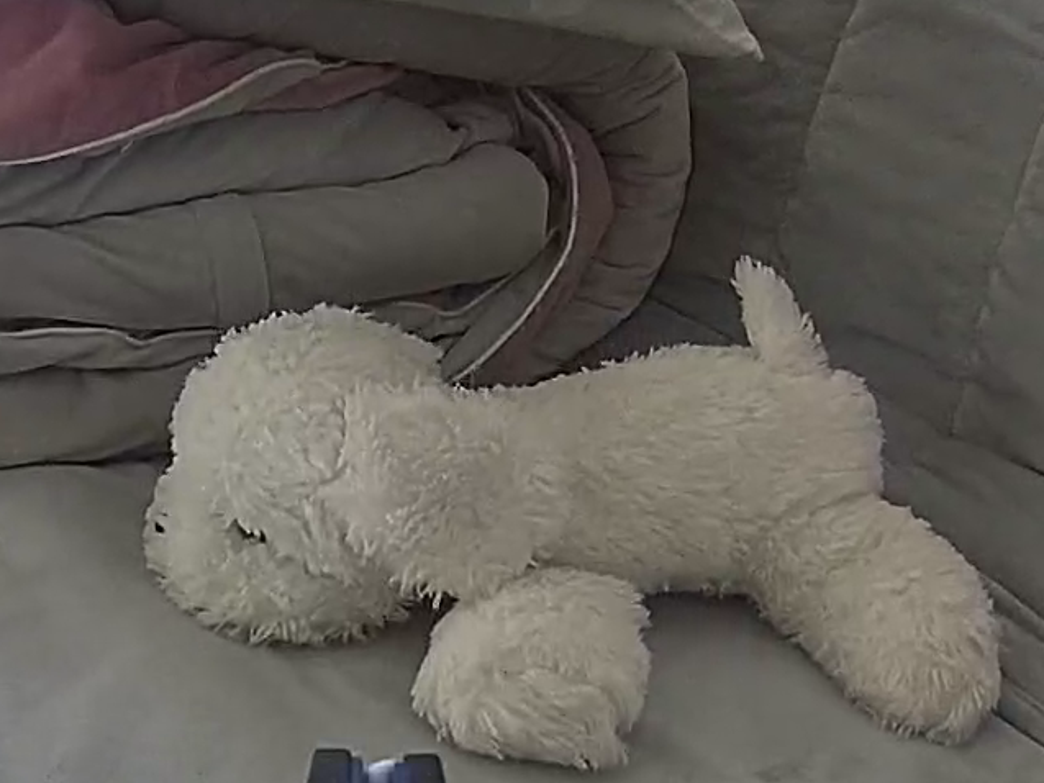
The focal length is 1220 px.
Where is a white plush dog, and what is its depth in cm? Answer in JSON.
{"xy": [336, 487], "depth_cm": 39.9}
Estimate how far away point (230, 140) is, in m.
0.55
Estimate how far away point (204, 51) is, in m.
0.52
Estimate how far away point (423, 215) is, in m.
0.59
